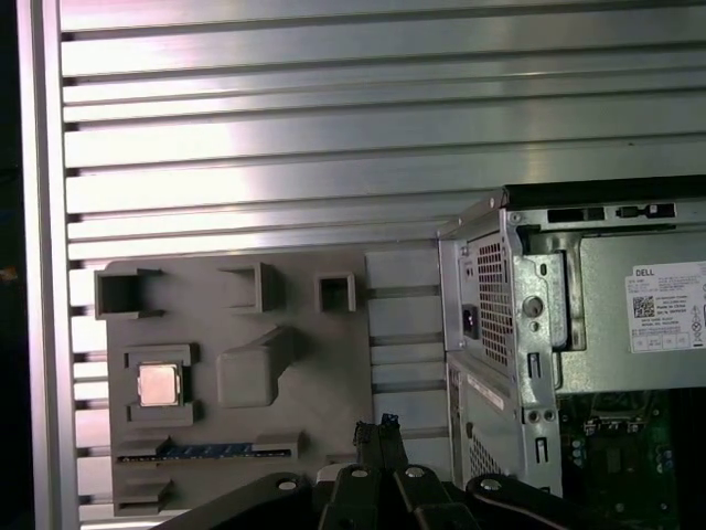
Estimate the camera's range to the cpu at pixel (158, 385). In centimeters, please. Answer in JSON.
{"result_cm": 34.9}

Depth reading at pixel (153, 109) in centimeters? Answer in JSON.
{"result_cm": 37.7}

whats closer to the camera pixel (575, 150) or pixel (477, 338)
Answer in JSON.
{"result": "pixel (477, 338)"}

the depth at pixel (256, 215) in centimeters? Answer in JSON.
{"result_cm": 37.3}

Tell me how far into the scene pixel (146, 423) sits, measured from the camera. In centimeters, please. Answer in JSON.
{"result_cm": 35.0}

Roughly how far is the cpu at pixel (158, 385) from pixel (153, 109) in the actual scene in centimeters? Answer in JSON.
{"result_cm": 23.5}

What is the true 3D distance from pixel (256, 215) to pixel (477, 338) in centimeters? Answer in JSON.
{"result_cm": 20.6}

